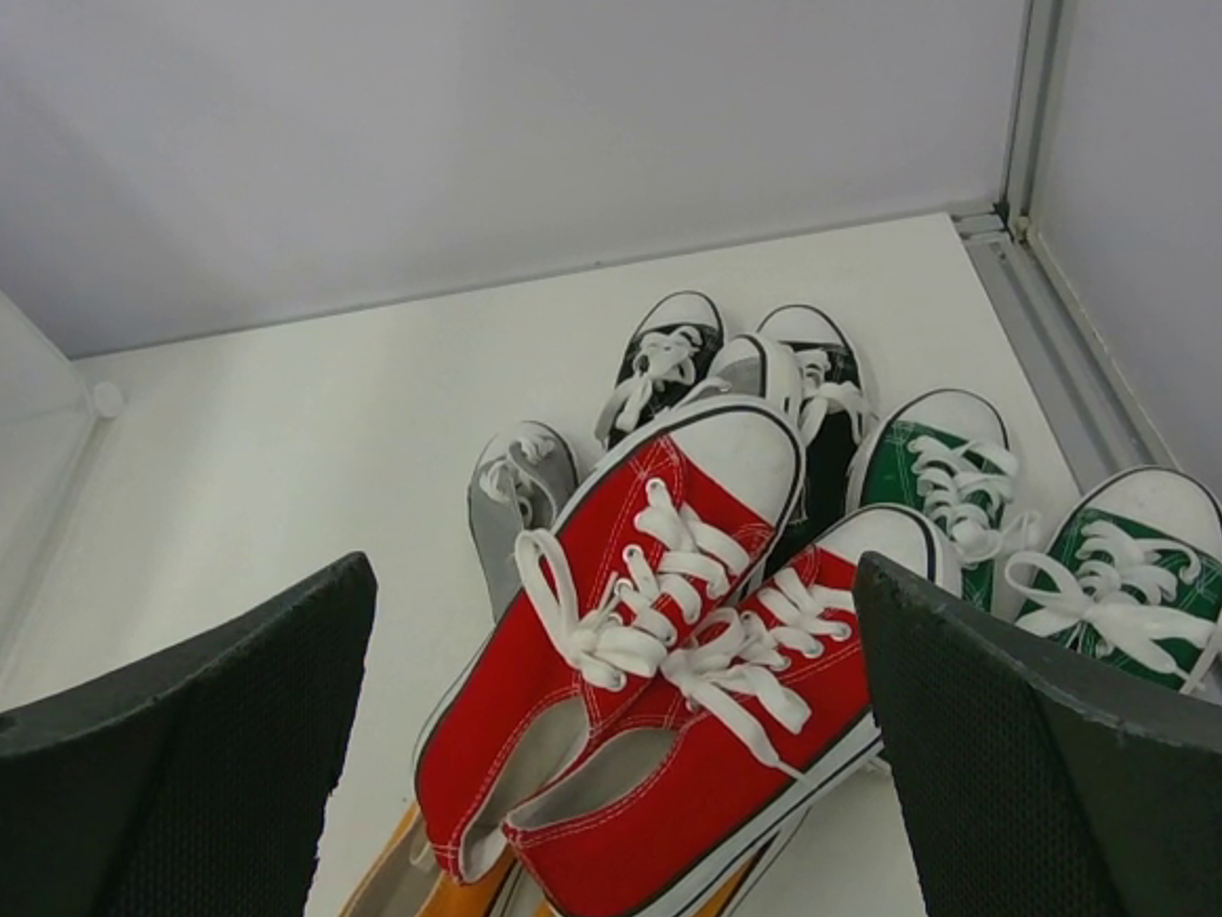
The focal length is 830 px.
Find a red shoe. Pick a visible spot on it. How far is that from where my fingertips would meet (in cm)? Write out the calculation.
Where the fingertips would meet: pixel (607, 569), depth ≈ 14.9 cm
Red shoe: pixel (686, 505), depth ≈ 37.8 cm
Ahead = object depth − fingertip depth = 37.8 − 14.9 = 22.9 cm
Right of the fingertips ≈ 3.3 cm
Down from the fingertips ≈ 0.3 cm
Straight-line distance = √(ahead² + right² + down²) = √(22.9² + 3.3² + 0.3²) = 23.1 cm
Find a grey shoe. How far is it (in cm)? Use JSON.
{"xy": [522, 484], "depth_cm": 51.6}
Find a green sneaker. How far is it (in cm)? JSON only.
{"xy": [1134, 587], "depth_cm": 40.2}
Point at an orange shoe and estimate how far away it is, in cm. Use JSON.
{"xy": [404, 913], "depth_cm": 36.7}
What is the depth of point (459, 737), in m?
0.36
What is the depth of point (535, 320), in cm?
76.5
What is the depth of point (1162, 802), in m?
0.06
